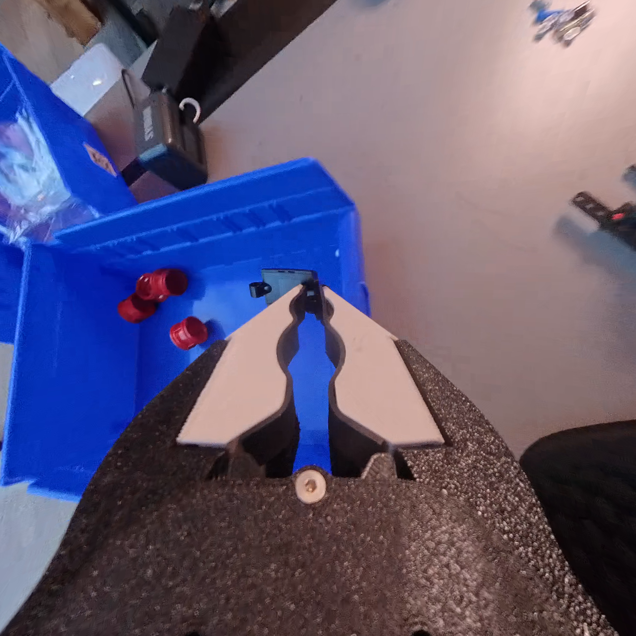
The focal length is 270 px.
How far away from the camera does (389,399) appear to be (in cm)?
7.5

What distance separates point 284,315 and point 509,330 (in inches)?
7.36

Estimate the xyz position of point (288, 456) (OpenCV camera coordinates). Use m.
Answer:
(-0.025, 0.119, 0.228)

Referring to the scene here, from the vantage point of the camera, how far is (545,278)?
20.1 cm

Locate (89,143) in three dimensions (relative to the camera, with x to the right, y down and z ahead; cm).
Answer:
(-29.6, -22.6, 34.6)

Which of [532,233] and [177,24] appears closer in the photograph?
[532,233]

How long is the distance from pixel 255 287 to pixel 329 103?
0.246 metres

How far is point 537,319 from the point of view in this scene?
20.0cm

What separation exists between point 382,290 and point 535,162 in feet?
0.506

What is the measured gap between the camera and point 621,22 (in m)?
0.205

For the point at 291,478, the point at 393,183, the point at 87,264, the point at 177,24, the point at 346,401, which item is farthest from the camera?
the point at 177,24

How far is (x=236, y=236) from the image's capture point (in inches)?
9.41

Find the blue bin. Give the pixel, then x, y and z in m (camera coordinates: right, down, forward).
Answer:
(206, 234), at (-0.099, -0.074, 0.237)

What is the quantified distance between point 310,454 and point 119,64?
1334 mm

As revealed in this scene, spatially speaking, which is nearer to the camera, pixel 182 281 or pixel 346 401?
pixel 346 401

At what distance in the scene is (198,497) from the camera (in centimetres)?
5.0

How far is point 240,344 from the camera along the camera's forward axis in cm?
9.4

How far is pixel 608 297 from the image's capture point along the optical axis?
7.39 inches
